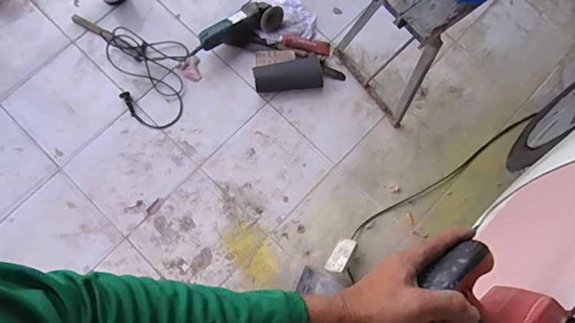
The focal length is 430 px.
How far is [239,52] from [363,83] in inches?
17.10

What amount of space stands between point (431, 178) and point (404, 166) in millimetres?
94

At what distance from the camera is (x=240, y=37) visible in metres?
1.439

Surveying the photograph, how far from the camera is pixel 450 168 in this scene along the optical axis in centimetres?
139.9

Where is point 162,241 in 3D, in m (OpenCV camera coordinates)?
(-0.388, 0.247, 1.326)

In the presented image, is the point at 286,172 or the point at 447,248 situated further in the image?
the point at 286,172

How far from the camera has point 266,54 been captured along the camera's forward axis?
1.434 m

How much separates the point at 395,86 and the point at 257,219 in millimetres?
647

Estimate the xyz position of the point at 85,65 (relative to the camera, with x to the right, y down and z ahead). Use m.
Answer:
(-0.715, -0.339, 1.511)

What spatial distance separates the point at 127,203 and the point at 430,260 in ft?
3.747

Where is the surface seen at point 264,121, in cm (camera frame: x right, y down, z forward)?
(-7.5, -13.0, 140.2)

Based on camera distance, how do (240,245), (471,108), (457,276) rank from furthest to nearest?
(471,108)
(240,245)
(457,276)

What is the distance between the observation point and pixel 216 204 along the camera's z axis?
1345 millimetres

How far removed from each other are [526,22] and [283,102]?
3.103ft

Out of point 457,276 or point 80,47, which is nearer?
point 457,276

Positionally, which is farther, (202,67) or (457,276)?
(202,67)

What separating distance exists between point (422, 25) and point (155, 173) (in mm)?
908

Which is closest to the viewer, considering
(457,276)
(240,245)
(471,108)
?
(457,276)

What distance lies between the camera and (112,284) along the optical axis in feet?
1.137

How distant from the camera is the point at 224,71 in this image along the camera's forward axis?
1436mm

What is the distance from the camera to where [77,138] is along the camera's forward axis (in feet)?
4.732

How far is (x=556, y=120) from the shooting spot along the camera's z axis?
1.202 metres

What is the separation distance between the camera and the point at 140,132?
1.426 metres
